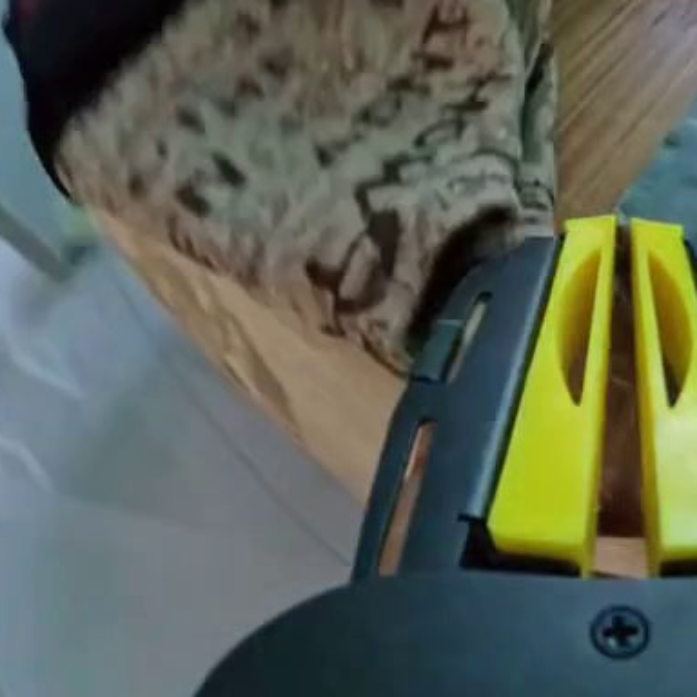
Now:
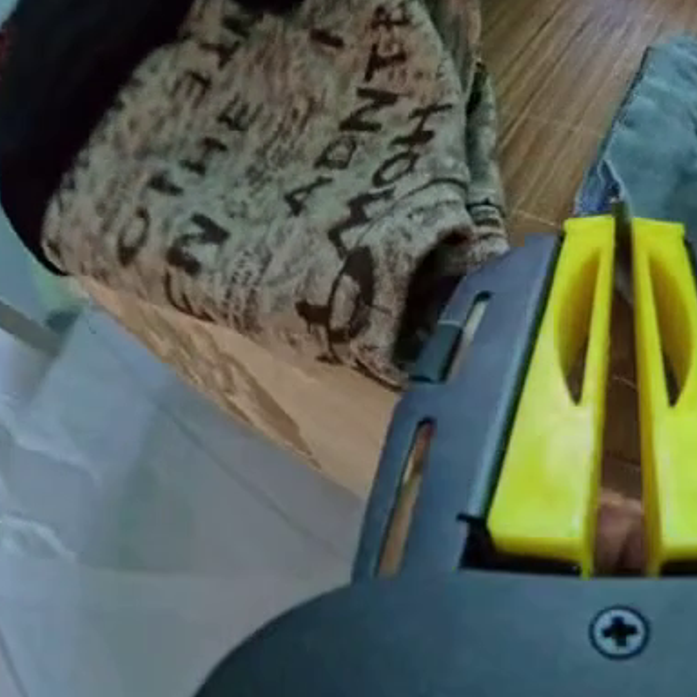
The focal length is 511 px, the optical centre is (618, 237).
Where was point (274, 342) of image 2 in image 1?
[276, 303]
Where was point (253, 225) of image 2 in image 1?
[275, 175]
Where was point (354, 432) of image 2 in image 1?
[350, 416]
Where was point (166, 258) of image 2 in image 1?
[176, 196]
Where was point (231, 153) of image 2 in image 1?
[266, 98]
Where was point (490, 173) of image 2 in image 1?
[545, 153]
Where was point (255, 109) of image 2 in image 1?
[300, 58]
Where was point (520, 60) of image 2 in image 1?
[587, 46]
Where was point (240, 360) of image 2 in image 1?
[239, 317]
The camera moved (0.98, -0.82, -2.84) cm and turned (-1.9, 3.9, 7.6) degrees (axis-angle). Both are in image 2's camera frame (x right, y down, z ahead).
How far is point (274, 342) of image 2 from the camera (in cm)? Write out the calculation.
Match in image 1: (276, 303)
Lens distortion: too large to triangulate
Estimated depth ≈ 21.4 cm
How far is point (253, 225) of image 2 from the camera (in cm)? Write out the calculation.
Match in image 1: (275, 175)
Lens distortion: too large to triangulate
Estimated depth ≈ 24.1 cm
